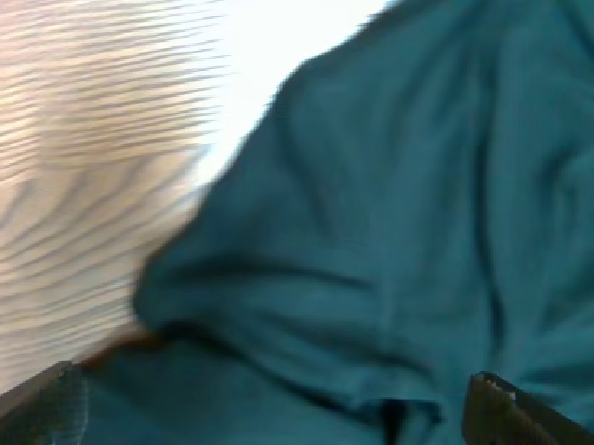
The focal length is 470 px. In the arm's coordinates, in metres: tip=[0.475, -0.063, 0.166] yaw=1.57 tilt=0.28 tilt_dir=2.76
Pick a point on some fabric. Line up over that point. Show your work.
Fabric: at (448, 229)
Going straight down, the gripper lands at: (245, 227)
Error right in the picture ≈ 0.113 m
Error up in the picture ≈ -0.001 m
Picture right, in the arm's axes = (cos(yaw), sin(yaw)) = (cos(1.57), sin(1.57)) = (0.001, 1.000)
Picture up, in the arm's axes = (-sin(yaw), cos(yaw)) = (-1.000, 0.001)
Move = error right × picture right + error up × picture up = 0.113 × (0.001, 1.000) + (-0.001) × (-1.000, 0.001) = (0.001, 0.113) m
Goal = tip + move = (0.475, -0.063) + (0.001, 0.113) = (0.476, 0.050) m
Length of the move = √(0.001² + 0.113²) = 0.113 m
Lined up before the move (within 0.02 m)? 0.113 ≥ 0.02, so no
